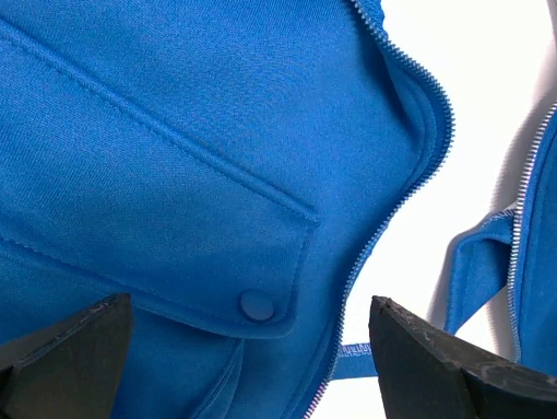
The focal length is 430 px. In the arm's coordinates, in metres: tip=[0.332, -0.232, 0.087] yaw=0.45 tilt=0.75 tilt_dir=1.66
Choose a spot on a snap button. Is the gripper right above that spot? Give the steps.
Snap button: at (256, 305)
Where the gripper would land: (225, 280)
Offset right in the picture ≈ 0.014 m
Offset up in the picture ≈ -0.014 m
Picture right, in the arm's axes = (cos(yaw), sin(yaw)) = (cos(0.45), sin(0.45)) = (0.900, 0.435)
Picture up, in the arm's axes = (-sin(yaw), cos(yaw)) = (-0.435, 0.900)
Move = offset right × picture right + offset up × picture up = 0.014 × (0.900, 0.435) + (-0.014) × (-0.435, 0.900) = (0.019, -0.007) m
New position = tip + move = (0.332, -0.232) + (0.019, -0.007) = (0.351, -0.239) m
Distance to move = √(0.019² + (-0.007)²) = 0.02025 m
Lined up (within 0.02 m)? 0.02025 ≥ 0.02, so no
